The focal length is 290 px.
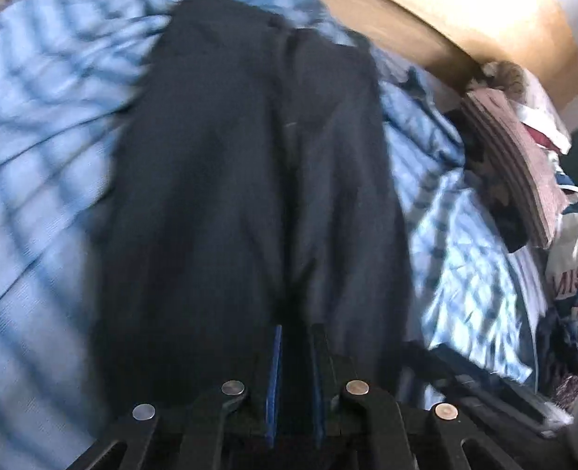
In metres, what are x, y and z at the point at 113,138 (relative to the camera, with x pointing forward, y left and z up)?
(0.174, 0.128, 0.073)

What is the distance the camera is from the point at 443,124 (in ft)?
1.216

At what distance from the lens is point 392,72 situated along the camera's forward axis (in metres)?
0.412

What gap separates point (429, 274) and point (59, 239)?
12.95 inches

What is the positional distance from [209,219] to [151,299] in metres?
0.052

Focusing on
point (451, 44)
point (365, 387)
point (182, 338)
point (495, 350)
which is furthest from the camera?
point (451, 44)

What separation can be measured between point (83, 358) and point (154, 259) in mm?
75

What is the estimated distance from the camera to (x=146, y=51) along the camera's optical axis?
204mm

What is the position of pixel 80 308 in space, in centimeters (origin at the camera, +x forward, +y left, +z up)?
(13.0, 12.1, -4.0)

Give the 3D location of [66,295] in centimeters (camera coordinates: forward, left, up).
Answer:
(12.7, 13.0, -3.2)

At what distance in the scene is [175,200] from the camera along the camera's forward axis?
0.149 metres

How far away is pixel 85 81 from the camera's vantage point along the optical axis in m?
0.172

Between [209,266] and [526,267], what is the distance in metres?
0.566

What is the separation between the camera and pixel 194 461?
1.75 inches

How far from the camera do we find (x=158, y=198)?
147mm

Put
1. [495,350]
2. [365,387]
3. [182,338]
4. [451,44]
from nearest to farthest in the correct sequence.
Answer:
[365,387] < [182,338] < [495,350] < [451,44]

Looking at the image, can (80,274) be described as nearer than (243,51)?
Yes

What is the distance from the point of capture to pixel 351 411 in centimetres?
6.4

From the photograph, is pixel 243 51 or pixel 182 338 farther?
pixel 243 51

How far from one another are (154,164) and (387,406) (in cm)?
16.3

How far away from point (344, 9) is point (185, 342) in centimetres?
56.7

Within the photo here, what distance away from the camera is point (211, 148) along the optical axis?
6.59 inches

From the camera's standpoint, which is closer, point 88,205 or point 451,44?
point 88,205
